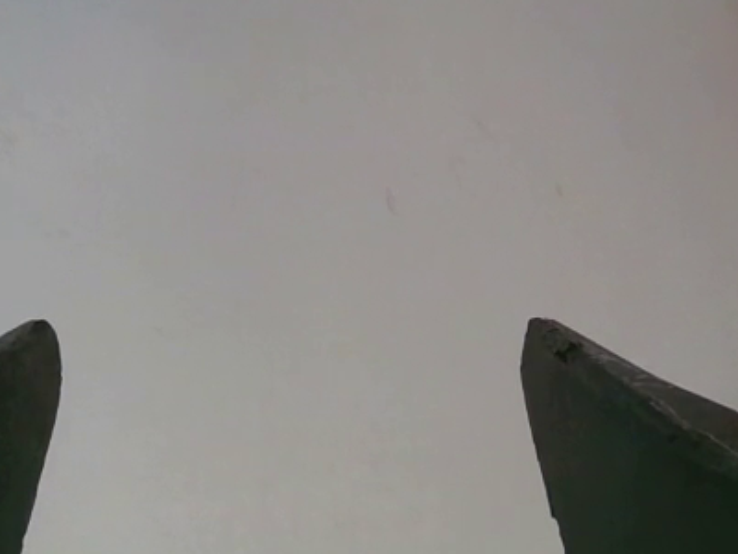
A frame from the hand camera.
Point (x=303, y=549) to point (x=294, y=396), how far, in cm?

7.2

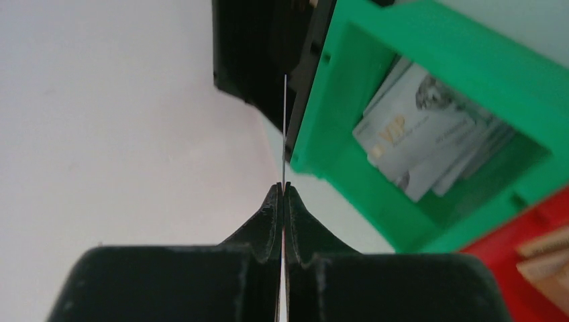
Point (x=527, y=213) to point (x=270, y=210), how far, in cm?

10.4

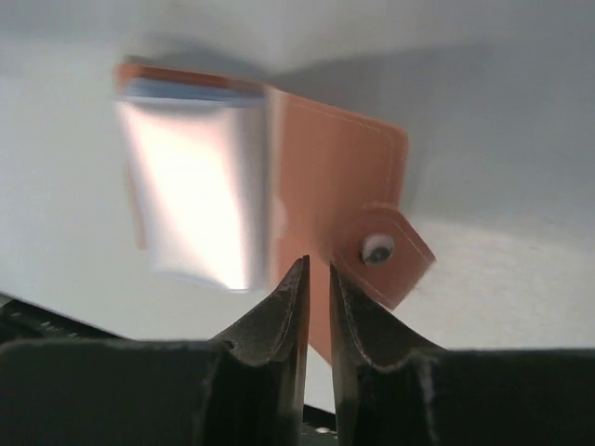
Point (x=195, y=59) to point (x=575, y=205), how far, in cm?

16.8

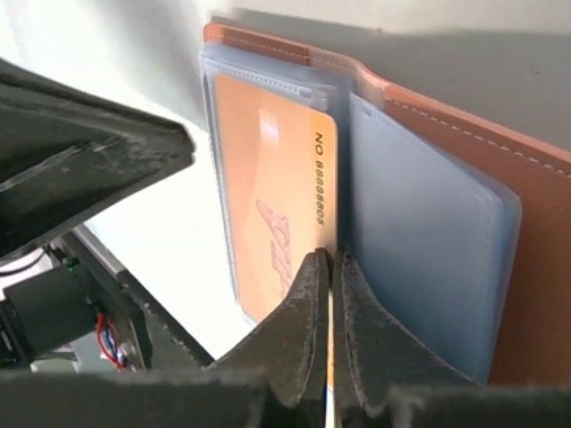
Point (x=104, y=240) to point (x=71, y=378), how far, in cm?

42.2

